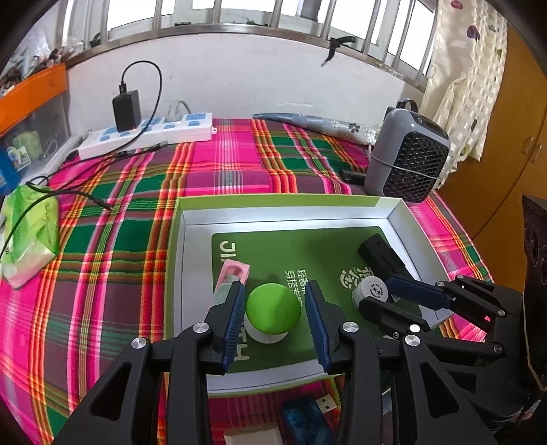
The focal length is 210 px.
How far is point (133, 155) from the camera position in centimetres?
25.6

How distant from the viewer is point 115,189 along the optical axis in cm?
20.6

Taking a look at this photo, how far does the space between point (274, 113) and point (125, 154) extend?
0.962 feet

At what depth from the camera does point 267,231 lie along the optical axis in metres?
0.194

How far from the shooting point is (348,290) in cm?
16.8

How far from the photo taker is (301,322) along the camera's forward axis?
145 millimetres

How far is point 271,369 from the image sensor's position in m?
0.120

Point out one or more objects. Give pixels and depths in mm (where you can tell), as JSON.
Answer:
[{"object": "green tissue pack", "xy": [31, 236]}, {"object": "white power strip", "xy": [147, 135], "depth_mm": 262}, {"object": "plaid cloth", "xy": [222, 164], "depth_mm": 262}, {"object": "shallow box", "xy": [396, 219], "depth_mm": 223}]

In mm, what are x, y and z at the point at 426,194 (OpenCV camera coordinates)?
(222, -56, 241)

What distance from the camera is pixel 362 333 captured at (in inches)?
2.78

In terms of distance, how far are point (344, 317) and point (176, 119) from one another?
0.363 m

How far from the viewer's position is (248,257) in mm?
174

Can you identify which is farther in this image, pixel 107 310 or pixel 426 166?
pixel 426 166

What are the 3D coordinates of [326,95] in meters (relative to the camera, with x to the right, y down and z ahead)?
(0.150, -0.384, 0.485)

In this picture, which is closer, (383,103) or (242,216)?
(242,216)

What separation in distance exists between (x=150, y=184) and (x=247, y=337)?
198mm

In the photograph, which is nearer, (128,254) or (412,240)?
(128,254)

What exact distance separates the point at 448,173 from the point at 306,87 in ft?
2.438
